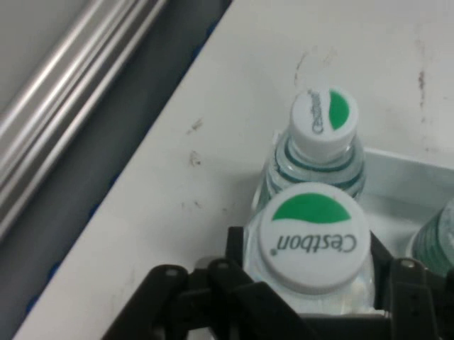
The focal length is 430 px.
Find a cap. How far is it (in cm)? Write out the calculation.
Position in the image: (314, 234)
Opposite edges: (258, 238), (369, 238)
Apparent span = 369 - 258 = 111 px
Physical span: about 3.7 cm
Depth = focal length * physical span / apparent span = 430 * 3.7 / 111 = 14.3 cm
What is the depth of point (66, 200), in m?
0.589
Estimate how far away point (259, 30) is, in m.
0.456
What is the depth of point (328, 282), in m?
0.138
